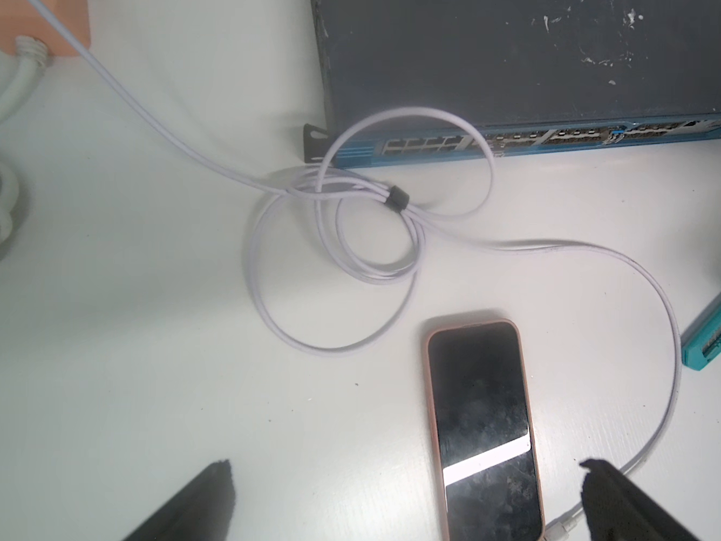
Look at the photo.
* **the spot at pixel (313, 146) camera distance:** 24.1 centimetres
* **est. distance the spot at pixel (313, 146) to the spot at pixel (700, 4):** 35.0 centimetres
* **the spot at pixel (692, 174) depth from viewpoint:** 30.5 centimetres
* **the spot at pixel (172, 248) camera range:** 24.7 centimetres
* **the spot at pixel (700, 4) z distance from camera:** 27.5 centimetres
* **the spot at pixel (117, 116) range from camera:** 25.3 centimetres
